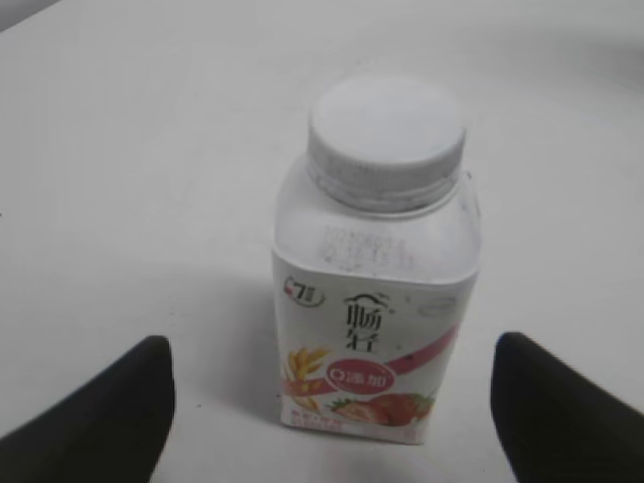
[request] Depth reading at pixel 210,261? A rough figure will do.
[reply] Pixel 210,261 sits about 0.23 meters away.
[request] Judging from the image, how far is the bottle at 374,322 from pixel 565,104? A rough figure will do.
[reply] About 0.27 meters, straight-line.
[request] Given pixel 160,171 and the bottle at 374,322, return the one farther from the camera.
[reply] Pixel 160,171 sits farther back.
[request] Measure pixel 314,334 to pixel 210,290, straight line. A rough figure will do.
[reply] Approximately 0.10 meters.
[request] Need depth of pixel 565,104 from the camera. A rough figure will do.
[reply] It's 0.33 meters away.
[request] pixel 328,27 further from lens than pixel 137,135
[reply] yes
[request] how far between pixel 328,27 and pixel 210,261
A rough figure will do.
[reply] Around 0.25 meters.
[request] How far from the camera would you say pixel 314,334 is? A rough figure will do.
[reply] Its depth is about 0.13 meters.
